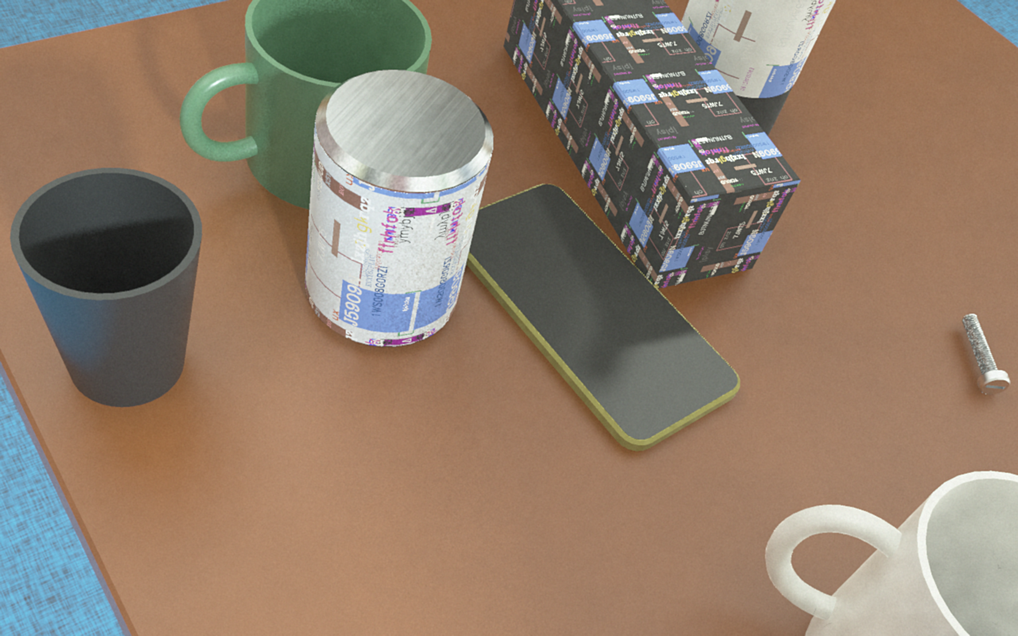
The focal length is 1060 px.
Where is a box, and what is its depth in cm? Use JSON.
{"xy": [653, 133], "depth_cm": 53.0}
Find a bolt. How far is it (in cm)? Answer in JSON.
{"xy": [984, 358], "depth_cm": 55.7}
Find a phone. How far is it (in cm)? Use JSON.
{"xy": [597, 317], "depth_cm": 52.7}
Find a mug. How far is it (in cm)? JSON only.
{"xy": [293, 97], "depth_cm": 49.5}
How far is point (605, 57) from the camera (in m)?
0.562
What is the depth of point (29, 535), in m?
1.201
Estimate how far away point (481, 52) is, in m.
0.658
